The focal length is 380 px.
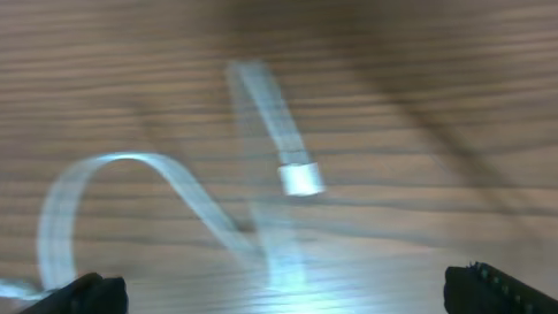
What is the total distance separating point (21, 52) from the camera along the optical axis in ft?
0.692

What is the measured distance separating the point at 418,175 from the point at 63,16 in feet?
0.711

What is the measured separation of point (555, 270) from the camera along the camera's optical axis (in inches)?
8.13

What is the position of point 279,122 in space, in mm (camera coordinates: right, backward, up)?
(0, -208, 19)

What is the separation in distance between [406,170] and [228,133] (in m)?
0.101

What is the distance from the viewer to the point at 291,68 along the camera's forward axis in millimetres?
206

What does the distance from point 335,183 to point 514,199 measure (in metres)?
0.101

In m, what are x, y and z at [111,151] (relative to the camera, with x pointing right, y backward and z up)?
(-0.095, -0.212, 0.003)

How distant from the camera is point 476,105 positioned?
20.3 centimetres

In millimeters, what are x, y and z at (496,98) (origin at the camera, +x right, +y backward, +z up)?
(119, -203, 32)

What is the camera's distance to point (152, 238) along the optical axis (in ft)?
0.702

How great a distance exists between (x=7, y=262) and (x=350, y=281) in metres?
0.200

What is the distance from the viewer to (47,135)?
8.38 inches

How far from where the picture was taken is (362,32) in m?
0.204

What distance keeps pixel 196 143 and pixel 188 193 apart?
2.9 cm

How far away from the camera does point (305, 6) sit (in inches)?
8.03

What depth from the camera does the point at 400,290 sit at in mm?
210

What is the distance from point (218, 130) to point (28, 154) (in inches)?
4.35
